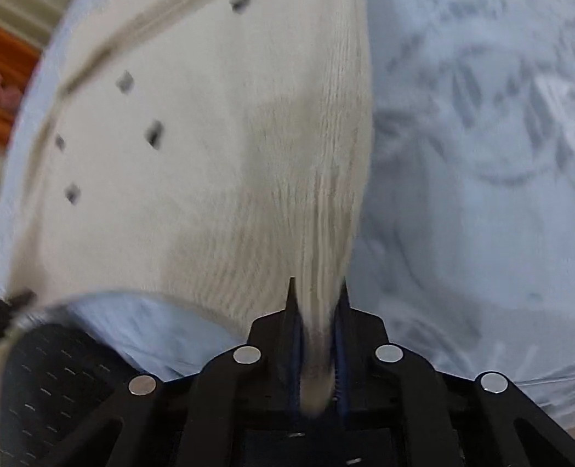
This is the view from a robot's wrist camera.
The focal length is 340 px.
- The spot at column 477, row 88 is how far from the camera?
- It's about 14.2 centimetres away.
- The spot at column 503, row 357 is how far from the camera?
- It's about 11.9 centimetres away.
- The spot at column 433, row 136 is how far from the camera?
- It's about 15.0 centimetres away.
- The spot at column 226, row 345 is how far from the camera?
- It's about 18.9 centimetres away.
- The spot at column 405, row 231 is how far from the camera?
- It's about 15.0 centimetres away.
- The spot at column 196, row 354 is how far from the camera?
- It's about 20.6 centimetres away.
